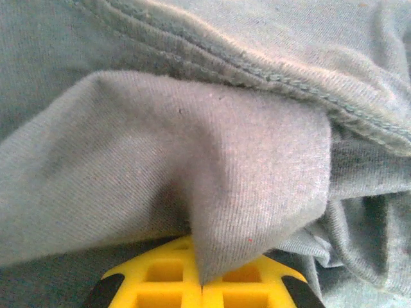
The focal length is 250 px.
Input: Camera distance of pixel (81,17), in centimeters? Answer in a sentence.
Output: Pixel (81,17) is at a depth of 7.6 cm.
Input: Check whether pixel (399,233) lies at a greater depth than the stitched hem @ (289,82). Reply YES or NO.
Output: YES.
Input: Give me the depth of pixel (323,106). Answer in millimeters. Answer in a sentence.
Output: The distance between the lens and pixel (323,106) is 66 mm.
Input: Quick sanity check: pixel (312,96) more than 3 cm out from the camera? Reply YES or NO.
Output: YES.
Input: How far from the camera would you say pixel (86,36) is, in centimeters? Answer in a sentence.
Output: The range from the camera to pixel (86,36) is 7.7 cm.
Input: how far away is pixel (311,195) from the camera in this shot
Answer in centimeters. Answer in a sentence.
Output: Seen from the camera, pixel (311,195) lies at a depth of 6.3 cm.
